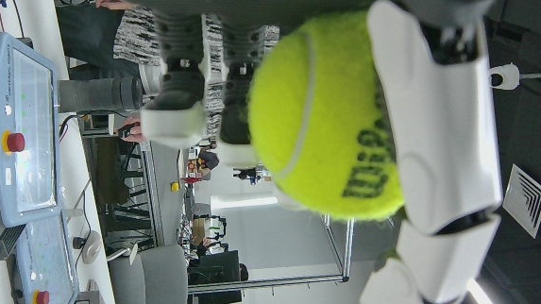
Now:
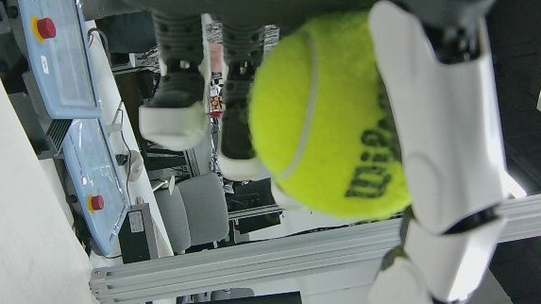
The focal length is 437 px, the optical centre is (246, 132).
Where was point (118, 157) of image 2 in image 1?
[75, 240]
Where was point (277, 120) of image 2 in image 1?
moved
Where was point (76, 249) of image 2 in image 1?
out of view
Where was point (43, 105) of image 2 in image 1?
[0, 214]
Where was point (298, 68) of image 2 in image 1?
moved
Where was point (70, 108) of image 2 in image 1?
[27, 213]
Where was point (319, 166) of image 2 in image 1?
moved
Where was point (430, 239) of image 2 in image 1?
on the gripper
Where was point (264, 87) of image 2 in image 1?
moved
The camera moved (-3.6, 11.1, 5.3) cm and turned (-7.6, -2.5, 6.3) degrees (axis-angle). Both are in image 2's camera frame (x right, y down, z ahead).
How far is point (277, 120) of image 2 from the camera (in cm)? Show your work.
Same point in image 1: it moved, so can't triangulate
Estimated depth: about 11.2 cm
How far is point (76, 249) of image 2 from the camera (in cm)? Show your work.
Same point in image 1: out of view, so can't triangulate
Estimated depth: about 65.0 cm
